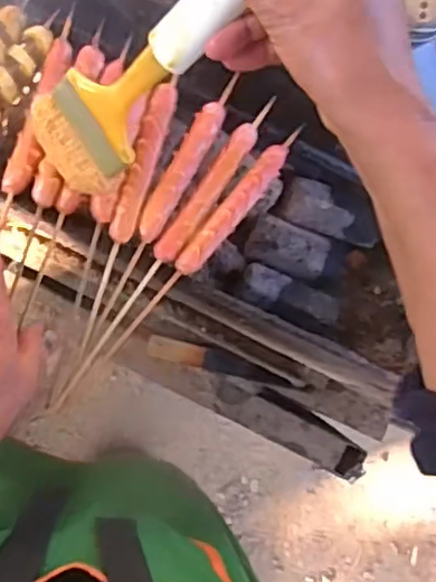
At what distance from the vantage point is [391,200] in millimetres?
308

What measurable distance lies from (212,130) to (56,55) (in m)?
0.131

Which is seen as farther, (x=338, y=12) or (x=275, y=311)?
(x=275, y=311)

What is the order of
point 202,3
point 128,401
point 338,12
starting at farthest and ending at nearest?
point 128,401 → point 202,3 → point 338,12

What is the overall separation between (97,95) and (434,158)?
225 mm

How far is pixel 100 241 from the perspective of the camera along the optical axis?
506 millimetres

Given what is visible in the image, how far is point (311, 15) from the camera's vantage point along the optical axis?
0.980 ft

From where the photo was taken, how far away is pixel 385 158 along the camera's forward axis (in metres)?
0.300

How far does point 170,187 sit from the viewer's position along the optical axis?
0.511 m

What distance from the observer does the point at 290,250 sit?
0.594 metres

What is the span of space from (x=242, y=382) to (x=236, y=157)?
35.0cm

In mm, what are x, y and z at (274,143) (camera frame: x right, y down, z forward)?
(43, -117, 538)

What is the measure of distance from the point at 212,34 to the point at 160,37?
0.040 meters

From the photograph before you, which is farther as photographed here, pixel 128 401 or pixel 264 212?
pixel 128 401

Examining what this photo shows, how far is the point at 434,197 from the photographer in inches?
11.73

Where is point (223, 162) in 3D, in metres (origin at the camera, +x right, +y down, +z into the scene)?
(0.002, -0.099, 0.518)

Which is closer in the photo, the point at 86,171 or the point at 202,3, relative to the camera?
the point at 202,3

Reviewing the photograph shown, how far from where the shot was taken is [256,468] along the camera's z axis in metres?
1.341

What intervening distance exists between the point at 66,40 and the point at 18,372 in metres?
0.250

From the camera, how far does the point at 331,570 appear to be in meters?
1.375

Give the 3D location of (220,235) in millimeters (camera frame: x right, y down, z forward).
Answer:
(1, -43, 515)

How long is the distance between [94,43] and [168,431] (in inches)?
36.19

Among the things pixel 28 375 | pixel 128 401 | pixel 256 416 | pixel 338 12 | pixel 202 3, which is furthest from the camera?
pixel 128 401
